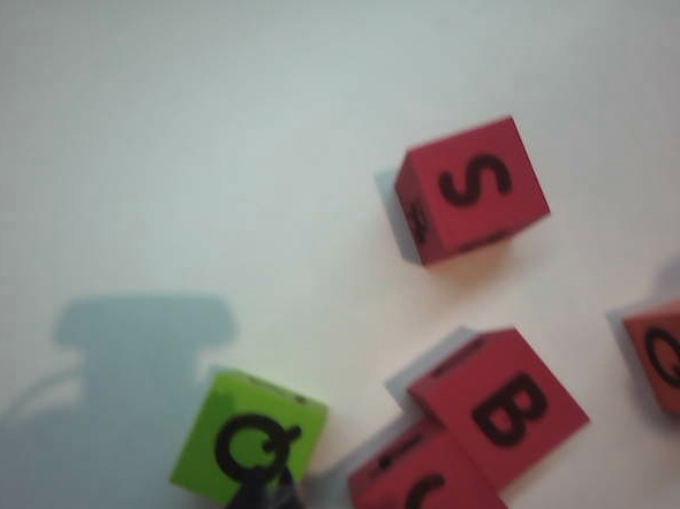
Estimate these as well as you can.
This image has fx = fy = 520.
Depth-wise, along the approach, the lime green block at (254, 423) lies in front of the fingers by 3.9 in.
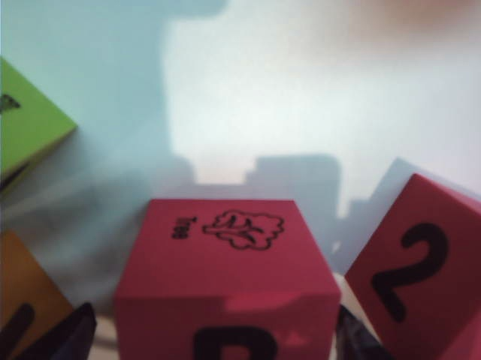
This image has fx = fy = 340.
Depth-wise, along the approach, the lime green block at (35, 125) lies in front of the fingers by 0.7 in.
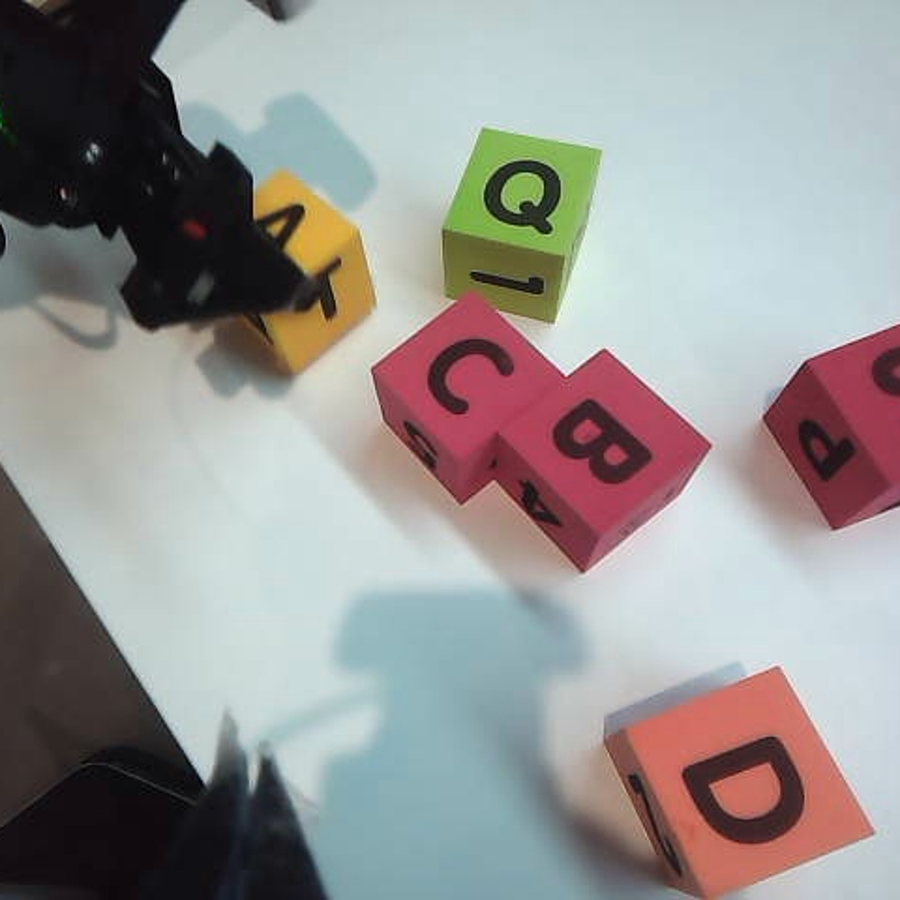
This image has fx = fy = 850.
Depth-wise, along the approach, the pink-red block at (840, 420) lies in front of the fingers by 7.5 in.
